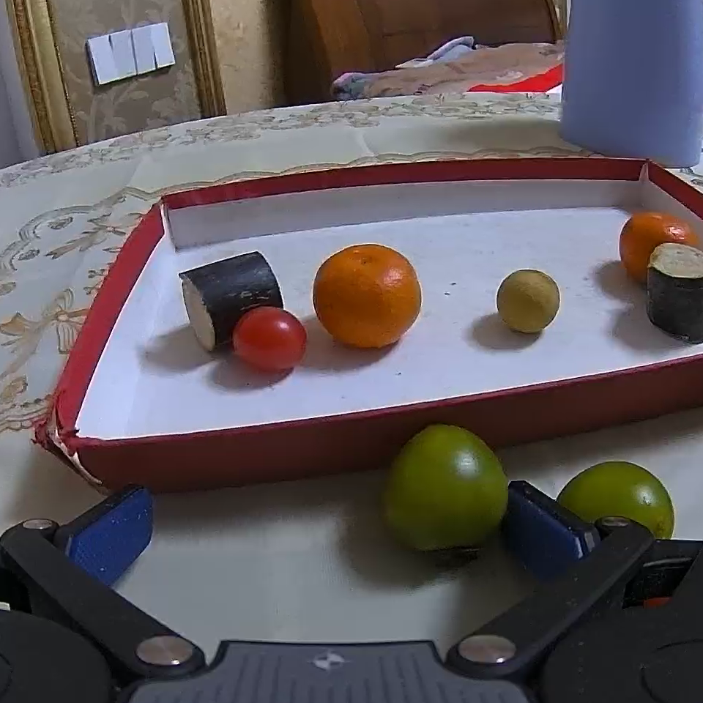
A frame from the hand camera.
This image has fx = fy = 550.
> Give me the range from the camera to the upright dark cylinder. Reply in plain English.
From the look of it, the upright dark cylinder is 198 millimetres from the camera.
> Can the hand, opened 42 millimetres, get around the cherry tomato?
Yes.
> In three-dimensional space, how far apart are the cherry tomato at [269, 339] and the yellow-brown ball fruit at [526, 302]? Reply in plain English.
Measured in 3D, the distance from the cherry tomato to the yellow-brown ball fruit is 103 millimetres.
